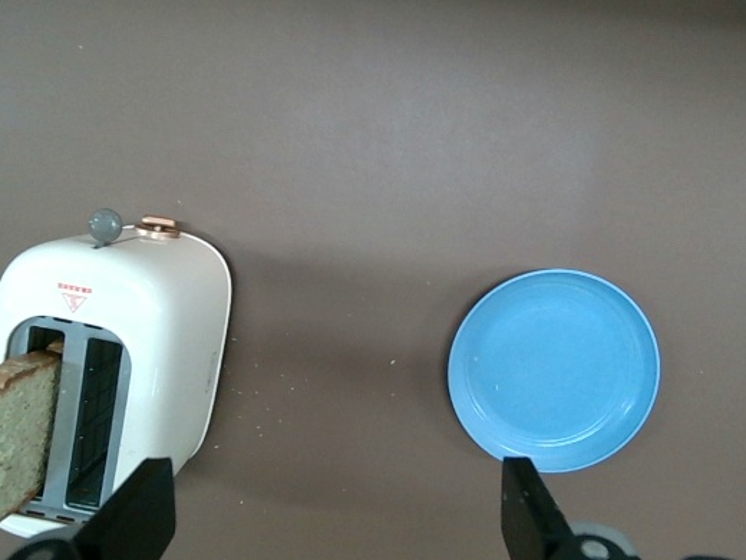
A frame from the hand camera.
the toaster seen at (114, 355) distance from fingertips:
300 mm
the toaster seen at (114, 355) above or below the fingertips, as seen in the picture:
above
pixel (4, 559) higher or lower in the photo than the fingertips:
lower
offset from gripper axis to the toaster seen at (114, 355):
180 mm left / 29 mm down
